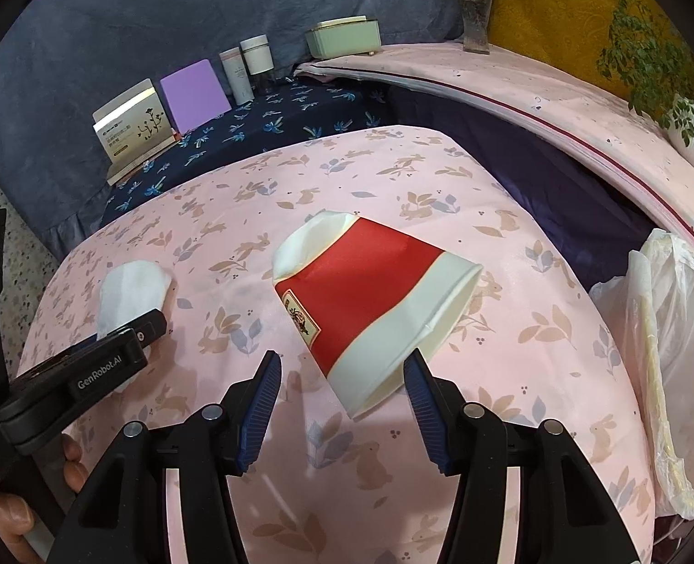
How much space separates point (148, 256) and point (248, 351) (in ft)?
0.555

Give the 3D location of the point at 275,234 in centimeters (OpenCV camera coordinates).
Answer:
(-5.5, -3.6, 21.2)

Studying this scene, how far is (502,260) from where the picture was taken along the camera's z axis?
15.9 centimetres

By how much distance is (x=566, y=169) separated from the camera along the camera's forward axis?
0.333 metres

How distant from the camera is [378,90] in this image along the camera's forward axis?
1.834 ft

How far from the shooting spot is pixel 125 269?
181 mm

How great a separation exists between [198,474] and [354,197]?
0.213 m

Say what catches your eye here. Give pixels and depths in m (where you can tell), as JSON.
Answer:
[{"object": "translucent plastic bag", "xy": [661, 355]}, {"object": "flattened red-and-white paper cup", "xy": [369, 304], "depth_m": 0.119}]

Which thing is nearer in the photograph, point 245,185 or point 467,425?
point 467,425

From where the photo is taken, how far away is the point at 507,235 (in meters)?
0.168

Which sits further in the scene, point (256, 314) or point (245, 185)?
point (245, 185)

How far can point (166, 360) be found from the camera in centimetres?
15.6

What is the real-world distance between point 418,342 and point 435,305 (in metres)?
0.018

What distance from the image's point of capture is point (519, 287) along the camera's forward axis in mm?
145

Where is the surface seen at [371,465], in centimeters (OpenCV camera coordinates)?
(1.1, 8.1, 10.6)

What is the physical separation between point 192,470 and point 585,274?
0.645 metres

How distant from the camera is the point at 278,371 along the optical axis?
0.114 m

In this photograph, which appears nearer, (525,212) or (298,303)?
(298,303)
